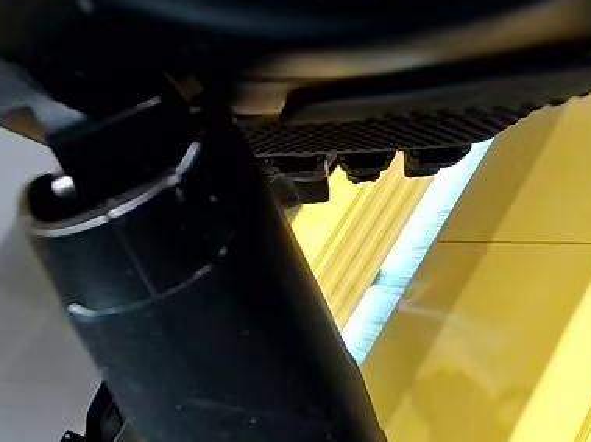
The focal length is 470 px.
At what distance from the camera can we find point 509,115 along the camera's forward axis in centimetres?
6.7

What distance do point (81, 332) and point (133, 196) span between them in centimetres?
2.1

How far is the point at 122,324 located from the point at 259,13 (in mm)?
38

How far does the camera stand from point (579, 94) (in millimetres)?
63

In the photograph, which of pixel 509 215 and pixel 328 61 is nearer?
pixel 328 61

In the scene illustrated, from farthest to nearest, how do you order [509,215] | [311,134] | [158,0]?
[509,215] > [311,134] > [158,0]

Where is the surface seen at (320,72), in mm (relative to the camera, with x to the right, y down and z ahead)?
(3, -17, 56)

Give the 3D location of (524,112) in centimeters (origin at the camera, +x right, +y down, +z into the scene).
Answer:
(3.3, -1.5, 6.8)

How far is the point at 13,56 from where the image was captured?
2.19 inches

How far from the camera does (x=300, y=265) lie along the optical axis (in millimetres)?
66

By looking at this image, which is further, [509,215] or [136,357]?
[509,215]

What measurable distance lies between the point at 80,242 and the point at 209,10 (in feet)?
0.09

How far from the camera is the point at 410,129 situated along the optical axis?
0.07 metres

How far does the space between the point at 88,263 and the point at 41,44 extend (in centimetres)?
2.4

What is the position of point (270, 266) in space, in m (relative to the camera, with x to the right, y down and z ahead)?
(-0.003, 0.006, 0.061)

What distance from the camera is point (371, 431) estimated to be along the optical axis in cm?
6.9

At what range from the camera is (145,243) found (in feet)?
0.17

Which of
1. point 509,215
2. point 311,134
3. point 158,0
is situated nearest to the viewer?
point 158,0

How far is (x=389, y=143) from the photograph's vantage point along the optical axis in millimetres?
74

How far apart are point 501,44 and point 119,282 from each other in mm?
51

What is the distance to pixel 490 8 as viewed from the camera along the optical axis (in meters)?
0.05
